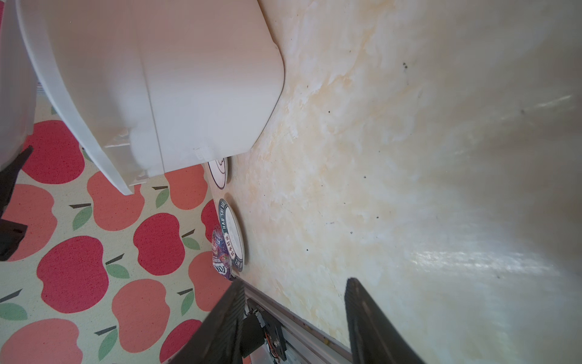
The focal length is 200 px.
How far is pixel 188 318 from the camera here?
670mm

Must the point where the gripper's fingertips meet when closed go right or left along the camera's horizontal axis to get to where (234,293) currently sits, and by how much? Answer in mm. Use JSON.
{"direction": "left", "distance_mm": 23}

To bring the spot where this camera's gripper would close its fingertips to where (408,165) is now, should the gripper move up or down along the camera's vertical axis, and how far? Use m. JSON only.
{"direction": "up", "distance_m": 0.056}

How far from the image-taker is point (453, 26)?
102 mm

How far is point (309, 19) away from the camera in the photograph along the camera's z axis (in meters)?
0.18

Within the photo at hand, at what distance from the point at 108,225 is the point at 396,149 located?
820 millimetres

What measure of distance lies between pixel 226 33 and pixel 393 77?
0.508ft

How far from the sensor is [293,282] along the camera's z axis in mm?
314

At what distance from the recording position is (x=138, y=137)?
18.8cm

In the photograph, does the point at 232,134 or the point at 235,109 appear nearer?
the point at 235,109

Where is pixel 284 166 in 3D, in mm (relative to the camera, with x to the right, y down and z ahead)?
(-13, -9, 267)

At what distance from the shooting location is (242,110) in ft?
0.75

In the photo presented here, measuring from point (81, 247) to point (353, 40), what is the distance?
83.8cm

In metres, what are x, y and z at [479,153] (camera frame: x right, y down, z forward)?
(0.093, -0.010, 0.103)

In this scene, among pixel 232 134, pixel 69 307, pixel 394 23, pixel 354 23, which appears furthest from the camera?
pixel 69 307

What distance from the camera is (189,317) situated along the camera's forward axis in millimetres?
672

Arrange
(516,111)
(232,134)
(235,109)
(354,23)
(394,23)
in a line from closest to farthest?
(516,111) < (394,23) < (354,23) < (235,109) < (232,134)

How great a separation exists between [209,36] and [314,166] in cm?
14.8

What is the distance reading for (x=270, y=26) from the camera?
233 millimetres

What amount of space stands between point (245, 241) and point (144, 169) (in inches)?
11.83

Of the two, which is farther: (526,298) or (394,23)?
(394,23)

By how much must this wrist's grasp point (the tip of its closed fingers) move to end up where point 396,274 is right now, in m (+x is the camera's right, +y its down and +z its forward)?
(0.080, 0.023, 0.064)

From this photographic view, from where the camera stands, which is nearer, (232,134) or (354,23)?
(354,23)

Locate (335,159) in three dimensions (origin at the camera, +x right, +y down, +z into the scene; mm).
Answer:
(38, -13, 187)

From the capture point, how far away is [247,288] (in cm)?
55.7

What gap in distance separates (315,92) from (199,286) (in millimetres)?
757

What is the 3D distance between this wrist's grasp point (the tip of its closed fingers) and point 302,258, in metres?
0.19
